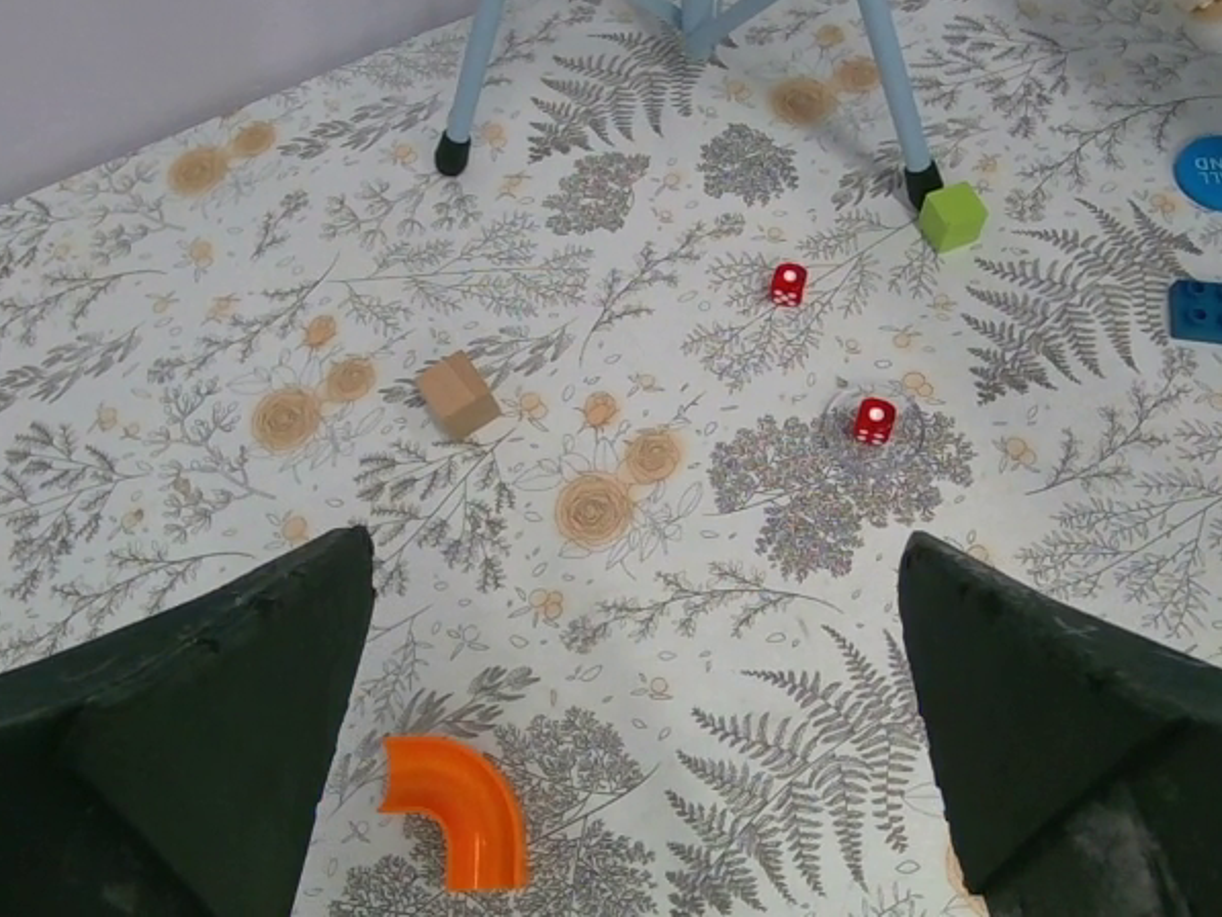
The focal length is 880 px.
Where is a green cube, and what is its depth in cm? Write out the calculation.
Location: (952, 215)
Edge pixels: (920, 228), (984, 207)
Size in the image = √((984 − 920)² + (228 − 207)²) = 67 px
True size ≈ 3.4 cm
Depth = focal length × true size ÷ size in the image = 880 × 3.4 ÷ 67 = 44.7 cm
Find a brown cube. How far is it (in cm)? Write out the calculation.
Location: (453, 385)
Edge pixels: (436, 362), (477, 428)
Size in the image = √((477 − 436)² + (428 − 362)²) = 78 px
True size ≈ 4.0 cm
Depth = focal length × true size ÷ size in the image = 880 × 4.0 ÷ 78 = 45.1 cm
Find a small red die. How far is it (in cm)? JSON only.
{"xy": [791, 273], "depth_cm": 47.3}
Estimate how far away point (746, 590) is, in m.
0.42
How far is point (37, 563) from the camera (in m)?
0.46
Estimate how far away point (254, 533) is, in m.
0.46
